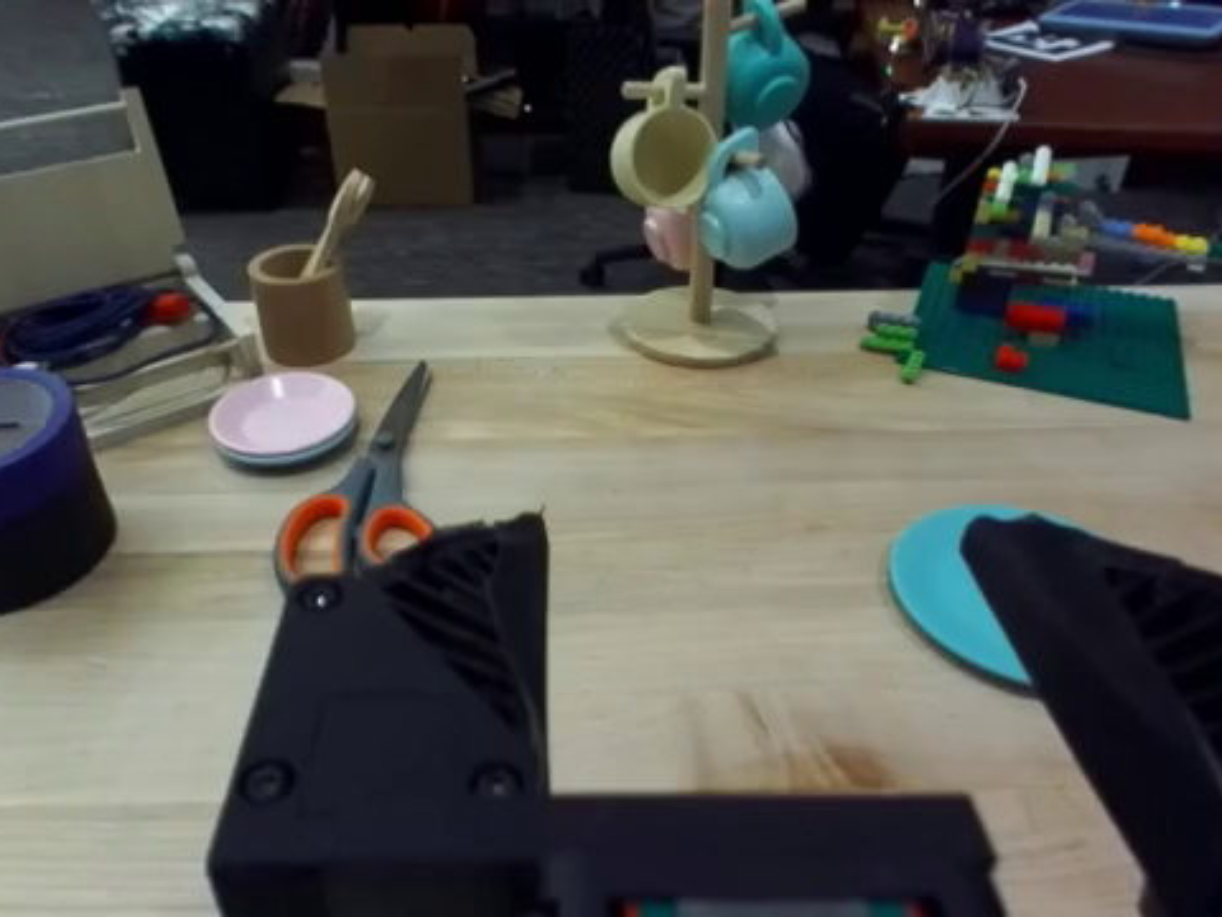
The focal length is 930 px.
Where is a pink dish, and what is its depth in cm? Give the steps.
Pixel: (286, 411)
Edges: (210, 413), (355, 413)
Span in the image = 355 − 210 = 145 px
Actual span ≈ 8.1 cm
Depth = focal length × actual span / span in the image = 930 × 8.1 / 145 = 52.0 cm
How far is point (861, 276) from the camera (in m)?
2.577
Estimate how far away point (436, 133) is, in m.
3.042
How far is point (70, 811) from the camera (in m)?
0.334
